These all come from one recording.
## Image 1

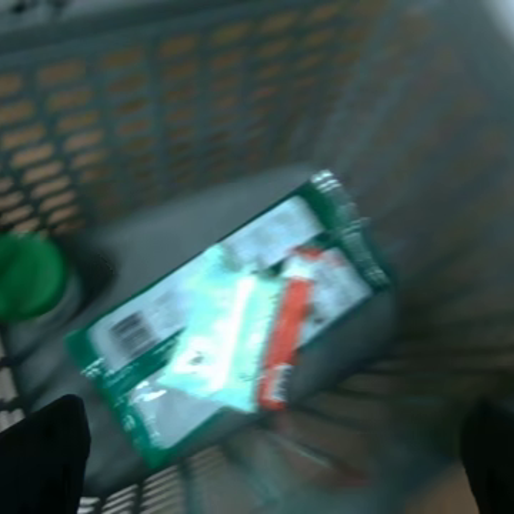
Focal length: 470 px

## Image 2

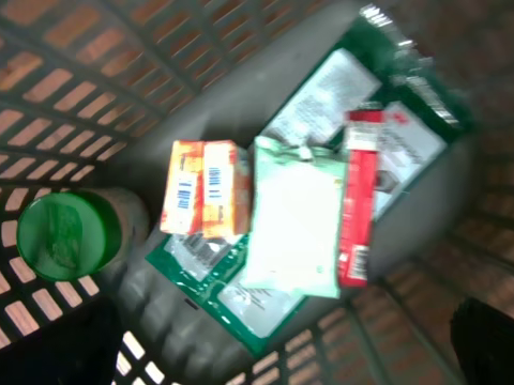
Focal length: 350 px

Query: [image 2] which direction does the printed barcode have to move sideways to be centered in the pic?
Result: Left
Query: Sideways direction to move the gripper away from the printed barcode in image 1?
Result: Right
